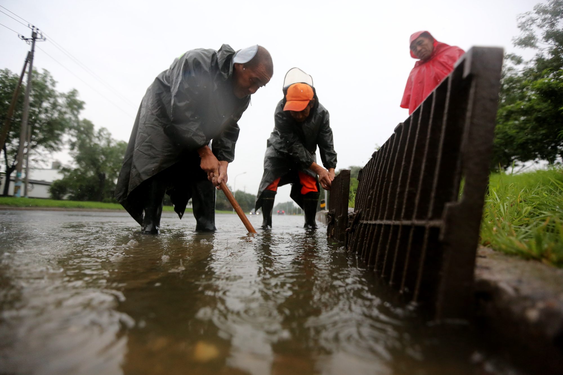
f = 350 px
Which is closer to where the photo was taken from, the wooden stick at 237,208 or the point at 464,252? The point at 464,252 is nearer.
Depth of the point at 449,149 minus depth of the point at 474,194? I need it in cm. The point at 449,149 is 11.0 cm farther back.
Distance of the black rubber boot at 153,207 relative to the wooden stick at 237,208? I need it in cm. It's about 44.1 cm.
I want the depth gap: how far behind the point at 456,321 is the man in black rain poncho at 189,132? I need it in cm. 98.7 cm more distance.
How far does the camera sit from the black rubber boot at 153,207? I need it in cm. I'd say 183.2 cm.
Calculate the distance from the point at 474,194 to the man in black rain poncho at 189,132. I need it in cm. About 131.2 cm apart.
